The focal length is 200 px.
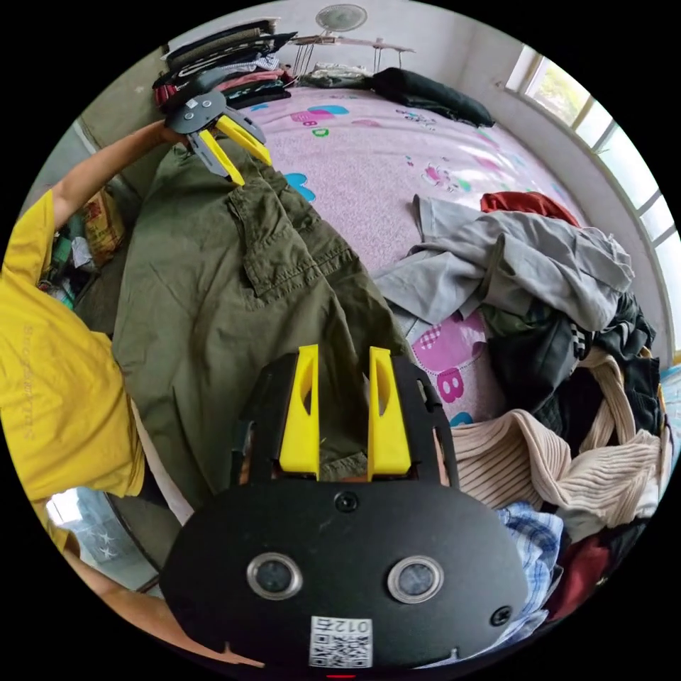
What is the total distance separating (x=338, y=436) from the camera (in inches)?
7.15

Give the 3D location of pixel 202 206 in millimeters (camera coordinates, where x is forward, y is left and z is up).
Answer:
(227, 216, 220)

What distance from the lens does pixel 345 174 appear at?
0.927 ft

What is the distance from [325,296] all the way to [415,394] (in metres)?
0.14

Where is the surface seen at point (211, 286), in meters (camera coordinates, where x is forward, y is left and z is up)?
(0.202, 0.150, 0.070)

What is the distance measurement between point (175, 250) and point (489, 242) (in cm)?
44.3

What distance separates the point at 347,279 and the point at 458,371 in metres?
0.18

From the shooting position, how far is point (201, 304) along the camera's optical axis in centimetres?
19.8

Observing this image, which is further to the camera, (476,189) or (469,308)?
(476,189)

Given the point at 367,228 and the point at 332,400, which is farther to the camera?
the point at 367,228

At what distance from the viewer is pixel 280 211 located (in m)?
0.21

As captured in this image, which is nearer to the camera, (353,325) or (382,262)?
(353,325)

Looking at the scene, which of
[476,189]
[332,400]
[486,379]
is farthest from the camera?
[476,189]

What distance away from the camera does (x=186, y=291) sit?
0.654 ft

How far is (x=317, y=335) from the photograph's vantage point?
0.19 meters

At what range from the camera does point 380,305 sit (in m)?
0.19

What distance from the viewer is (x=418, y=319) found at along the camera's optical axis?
216 millimetres

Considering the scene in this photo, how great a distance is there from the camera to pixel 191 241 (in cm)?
21.3

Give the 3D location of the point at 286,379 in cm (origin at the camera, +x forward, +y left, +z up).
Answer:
(9.0, 2.4, -1.6)

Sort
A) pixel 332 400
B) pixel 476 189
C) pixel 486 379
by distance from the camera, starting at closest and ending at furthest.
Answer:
pixel 332 400 < pixel 486 379 < pixel 476 189

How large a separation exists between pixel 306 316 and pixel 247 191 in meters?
0.23

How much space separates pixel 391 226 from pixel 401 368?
0.26 m

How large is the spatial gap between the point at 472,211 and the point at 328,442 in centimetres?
43.3
